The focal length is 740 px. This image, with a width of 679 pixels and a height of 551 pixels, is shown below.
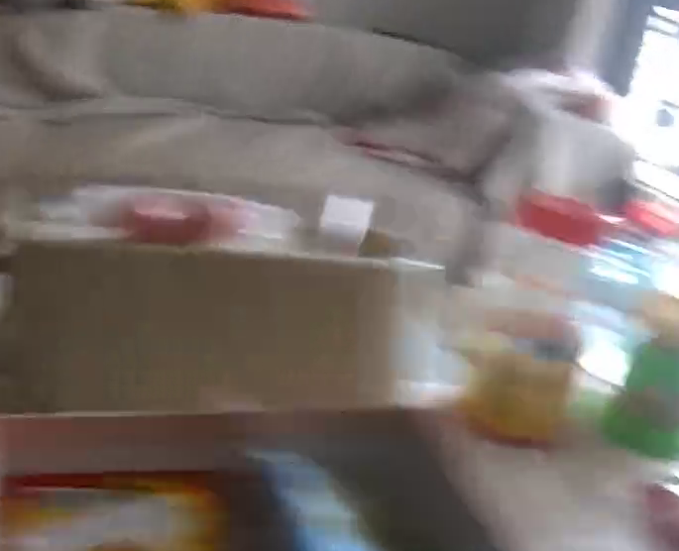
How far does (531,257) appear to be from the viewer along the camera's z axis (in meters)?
0.428

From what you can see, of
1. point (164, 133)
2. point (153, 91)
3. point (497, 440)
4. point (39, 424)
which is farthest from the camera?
point (153, 91)

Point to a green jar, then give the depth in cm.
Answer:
[660, 383], 45.6 cm

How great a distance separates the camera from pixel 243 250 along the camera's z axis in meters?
0.371

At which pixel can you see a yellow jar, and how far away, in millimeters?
[521,383], 434 millimeters

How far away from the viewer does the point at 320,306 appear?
1.275 ft

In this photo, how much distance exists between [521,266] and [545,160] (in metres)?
1.250

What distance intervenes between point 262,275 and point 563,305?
0.593 ft

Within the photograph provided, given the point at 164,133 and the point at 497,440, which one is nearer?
the point at 497,440

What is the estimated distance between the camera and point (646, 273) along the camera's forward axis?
0.461 meters

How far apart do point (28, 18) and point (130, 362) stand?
1776 millimetres

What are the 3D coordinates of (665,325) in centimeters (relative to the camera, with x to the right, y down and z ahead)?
(21.3, 2.9, 45.4)

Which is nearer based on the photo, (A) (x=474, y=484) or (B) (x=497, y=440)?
(A) (x=474, y=484)

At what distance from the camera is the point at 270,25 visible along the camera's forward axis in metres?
1.995

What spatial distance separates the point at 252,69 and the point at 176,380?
1752 mm

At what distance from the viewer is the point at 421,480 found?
32.3cm

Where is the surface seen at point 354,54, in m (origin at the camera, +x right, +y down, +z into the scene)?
(0.020, -0.635, 2.070)

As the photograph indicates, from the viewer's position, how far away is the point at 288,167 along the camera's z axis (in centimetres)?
153.0

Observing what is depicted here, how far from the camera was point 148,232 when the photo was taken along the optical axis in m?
0.367
